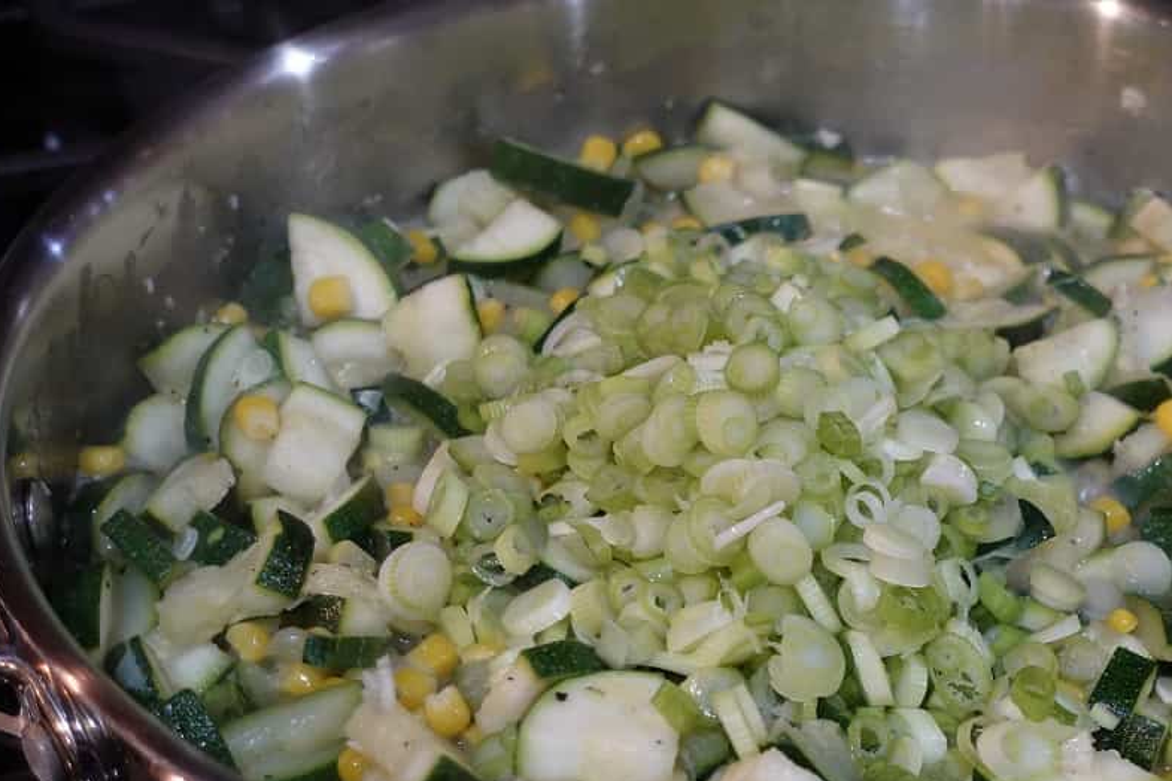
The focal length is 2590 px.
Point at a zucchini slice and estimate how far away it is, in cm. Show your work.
Position in the image: (598, 732)
Edge pixels: (518, 738), (674, 731)
Apparent size = √((674 − 518)² + (738 − 731)²) = 156 px
True size ≈ 2.8 cm
Distance from the camera = focal length × true size ÷ apparent size = 2590 × 2.8 ÷ 156 = 46.5 cm
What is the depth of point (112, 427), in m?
0.56
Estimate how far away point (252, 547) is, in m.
0.52
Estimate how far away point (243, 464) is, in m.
0.53
